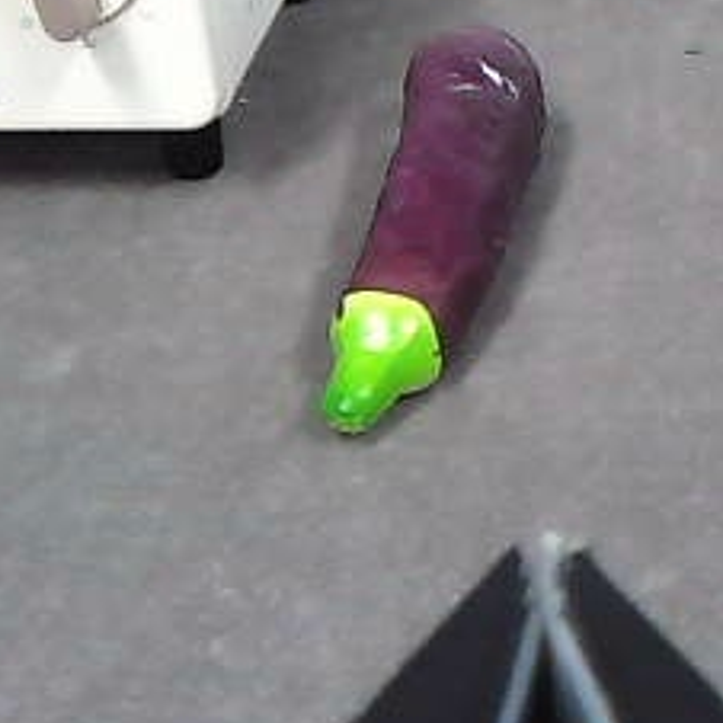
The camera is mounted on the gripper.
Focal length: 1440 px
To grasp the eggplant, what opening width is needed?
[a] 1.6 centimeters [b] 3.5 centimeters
[b]
